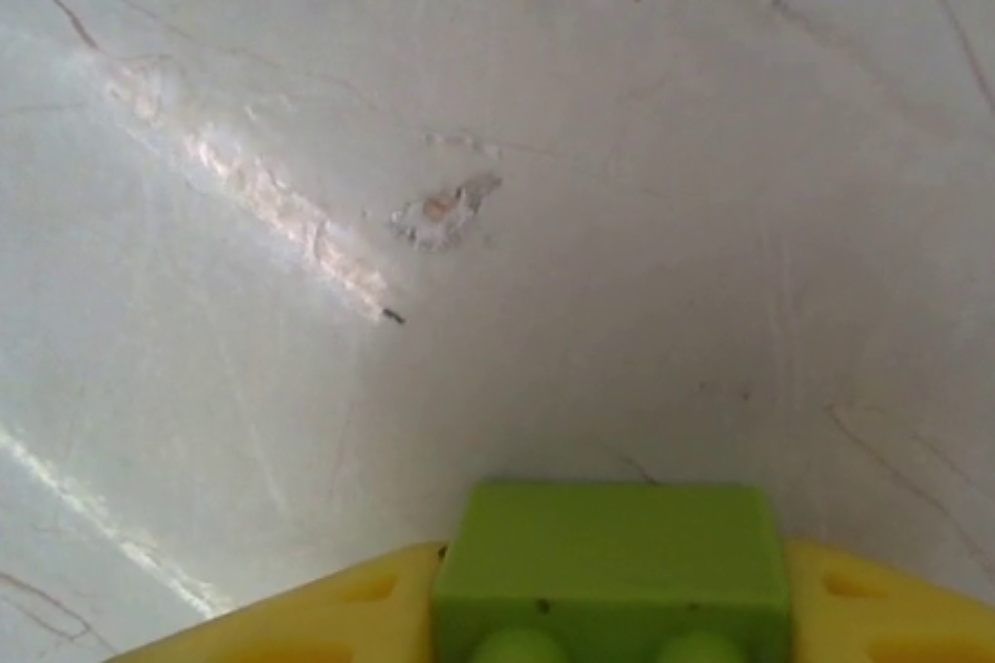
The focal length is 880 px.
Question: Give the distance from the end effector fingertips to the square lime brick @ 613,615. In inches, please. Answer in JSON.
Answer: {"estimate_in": 0.7}

